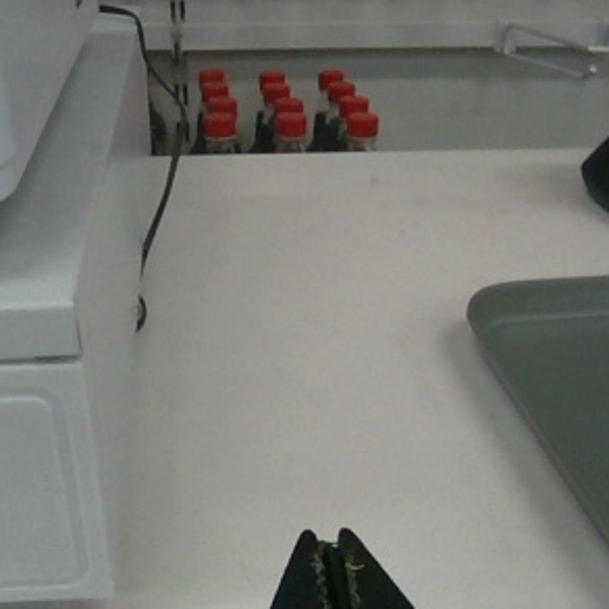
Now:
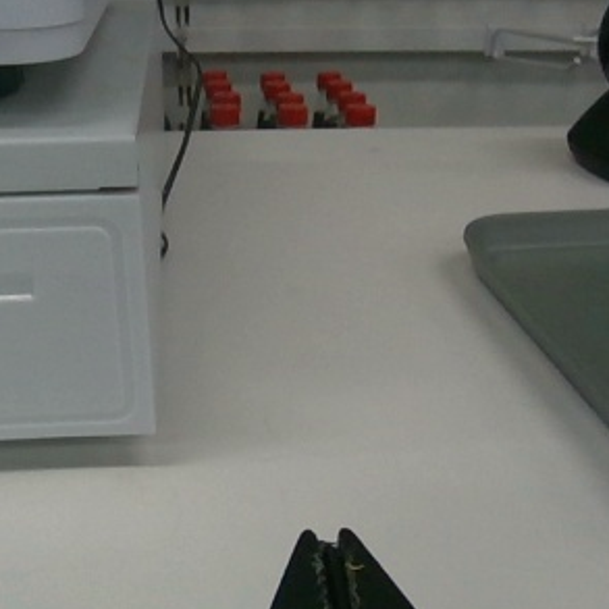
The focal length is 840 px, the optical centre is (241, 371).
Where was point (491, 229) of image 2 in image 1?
[497, 300]
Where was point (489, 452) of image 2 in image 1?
[489, 603]
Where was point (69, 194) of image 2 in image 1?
[0, 362]
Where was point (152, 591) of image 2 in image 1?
out of view
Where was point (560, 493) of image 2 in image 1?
out of view
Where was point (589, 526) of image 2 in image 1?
out of view
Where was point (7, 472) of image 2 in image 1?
out of view
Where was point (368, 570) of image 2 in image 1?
on the gripper
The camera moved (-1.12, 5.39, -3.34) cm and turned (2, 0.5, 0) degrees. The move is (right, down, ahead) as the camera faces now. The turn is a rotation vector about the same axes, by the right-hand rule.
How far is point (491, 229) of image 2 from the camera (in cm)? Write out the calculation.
Match in image 1: (497, 300)
Lens distortion: small
Without the rotation = (497, 300) rotated by (-2, -0.5, 0) degrees = (488, 330)
Shift in y = 330 - 229 = 101 px
Pixels from centre = 330 - 371 = -41 px
Depth = (focal length × move down - pixels from centre × move ahead) / shift = (840 × 5.39 - (-41) × (-3.34)) / 101 = (4527.6 - 136.94) / 101 = 4390.66 / 101 = 43.5 cm
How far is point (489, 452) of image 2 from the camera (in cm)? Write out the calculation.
Match in image 1: (489, 603)
Lens distortion: small
Without the rotation = (489, 603) rotated by (-2, -0.5, 0) degrees = (484, 634)
Shift in y = 634 - 452 = 182 px
Pixels from centre = 634 - 371 = 263 px
Depth = (focal length × move down - pixels from centre × move ahead) / shift = (840 × 5.39 - 263 × (-3.34)) / 182 = (4527.6 - (-878.42)) / 182 = 5406.02 / 182 = 29.7 cm
